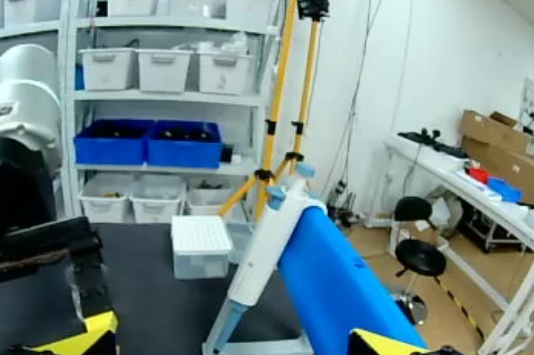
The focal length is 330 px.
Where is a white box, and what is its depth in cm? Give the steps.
Location: (199, 246)
Opposite edges: (173, 248), (234, 248)
Size in pixels = 234 - 173 = 61 px
Physical size: about 11.0 cm
Depth = focal length * physical size / size in pixels = 330 * 11.0 / 61 = 59.5 cm
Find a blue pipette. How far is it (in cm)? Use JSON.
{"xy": [267, 245], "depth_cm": 28.6}
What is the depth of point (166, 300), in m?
0.535
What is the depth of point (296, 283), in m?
0.260
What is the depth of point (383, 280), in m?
1.953
